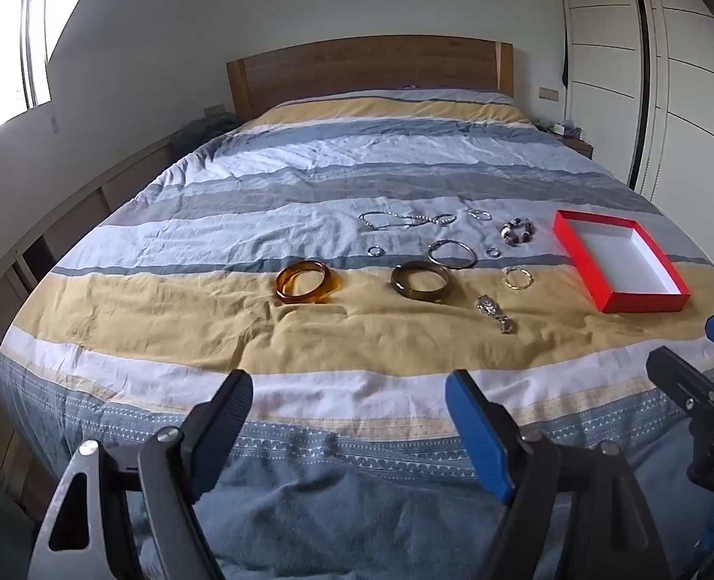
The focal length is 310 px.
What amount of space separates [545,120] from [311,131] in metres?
1.74

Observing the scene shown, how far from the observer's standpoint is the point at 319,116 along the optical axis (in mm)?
1344

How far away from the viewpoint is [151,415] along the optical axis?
229 millimetres

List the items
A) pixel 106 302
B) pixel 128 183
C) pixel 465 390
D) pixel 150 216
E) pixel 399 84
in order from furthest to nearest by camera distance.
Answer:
1. pixel 399 84
2. pixel 128 183
3. pixel 150 216
4. pixel 106 302
5. pixel 465 390

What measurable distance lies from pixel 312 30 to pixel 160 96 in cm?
107.3

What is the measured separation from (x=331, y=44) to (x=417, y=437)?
204.1 cm

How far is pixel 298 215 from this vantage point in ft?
1.75

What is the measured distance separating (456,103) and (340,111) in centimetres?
61.8

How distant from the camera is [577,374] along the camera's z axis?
0.24 meters

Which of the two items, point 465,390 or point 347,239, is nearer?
point 465,390

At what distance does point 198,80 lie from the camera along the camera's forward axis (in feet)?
5.08

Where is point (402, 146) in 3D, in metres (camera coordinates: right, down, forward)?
(0.143, -0.447, 0.870)

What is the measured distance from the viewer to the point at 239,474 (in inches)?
7.39

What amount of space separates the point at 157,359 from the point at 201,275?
159 mm

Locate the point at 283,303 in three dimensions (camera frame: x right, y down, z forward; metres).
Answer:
(-0.090, 0.017, 0.365)

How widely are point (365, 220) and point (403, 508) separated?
1.407 feet

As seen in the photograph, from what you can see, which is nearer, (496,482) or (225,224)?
(496,482)

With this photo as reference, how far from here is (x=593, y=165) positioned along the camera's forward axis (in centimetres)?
73.8

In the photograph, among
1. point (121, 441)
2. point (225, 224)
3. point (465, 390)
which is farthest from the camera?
point (225, 224)

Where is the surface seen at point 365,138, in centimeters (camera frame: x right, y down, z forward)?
(3.1, -52.9, 97.5)

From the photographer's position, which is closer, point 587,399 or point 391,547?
point 391,547

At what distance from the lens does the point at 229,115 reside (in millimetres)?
1698

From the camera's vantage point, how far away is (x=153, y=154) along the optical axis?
4.818 ft
